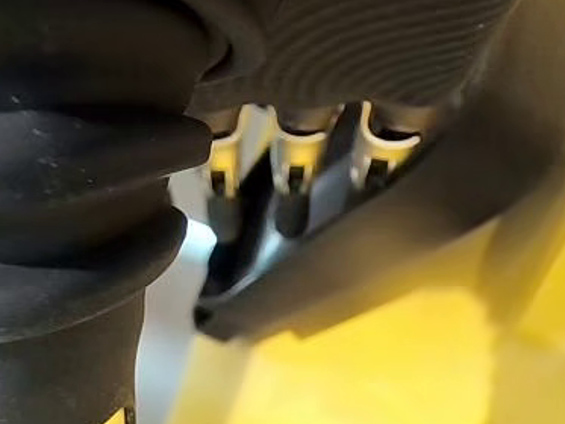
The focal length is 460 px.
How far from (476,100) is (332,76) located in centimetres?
4.7

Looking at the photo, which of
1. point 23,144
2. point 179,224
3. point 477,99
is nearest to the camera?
point 23,144

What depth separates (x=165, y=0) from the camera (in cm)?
5.4

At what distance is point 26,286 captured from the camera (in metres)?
0.050

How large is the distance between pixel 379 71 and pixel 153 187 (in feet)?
0.142

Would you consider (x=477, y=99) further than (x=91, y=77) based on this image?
Yes

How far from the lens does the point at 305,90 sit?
85mm

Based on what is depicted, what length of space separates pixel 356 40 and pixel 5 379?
0.231 ft

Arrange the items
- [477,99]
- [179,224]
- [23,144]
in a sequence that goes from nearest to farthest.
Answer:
1. [23,144]
2. [179,224]
3. [477,99]

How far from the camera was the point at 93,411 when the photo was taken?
66 mm

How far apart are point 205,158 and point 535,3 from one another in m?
0.091

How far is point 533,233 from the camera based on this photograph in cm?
12.9

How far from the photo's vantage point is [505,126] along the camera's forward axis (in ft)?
0.386

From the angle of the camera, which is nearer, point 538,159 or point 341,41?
point 341,41

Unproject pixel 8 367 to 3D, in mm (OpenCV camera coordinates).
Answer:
(-36, 20, 55)

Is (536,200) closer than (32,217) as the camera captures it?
No

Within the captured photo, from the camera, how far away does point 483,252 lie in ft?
0.454

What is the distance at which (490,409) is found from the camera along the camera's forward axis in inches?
4.62

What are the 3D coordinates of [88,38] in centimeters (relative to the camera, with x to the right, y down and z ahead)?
(-1.9, -1.7, 4.6)

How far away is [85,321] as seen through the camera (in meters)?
0.059

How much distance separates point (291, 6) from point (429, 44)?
0.079ft

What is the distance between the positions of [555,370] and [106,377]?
101mm

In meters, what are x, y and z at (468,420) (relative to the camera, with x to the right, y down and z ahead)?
(0.049, 0.055, 0.120)
